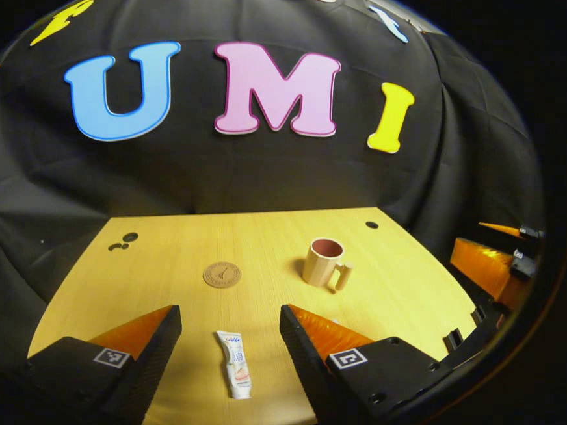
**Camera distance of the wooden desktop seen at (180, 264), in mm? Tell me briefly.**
Somewhere near 463 mm.

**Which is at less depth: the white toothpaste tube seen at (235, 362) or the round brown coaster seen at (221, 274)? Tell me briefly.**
The nearer one is the white toothpaste tube.

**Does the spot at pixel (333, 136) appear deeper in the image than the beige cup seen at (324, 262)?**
Yep

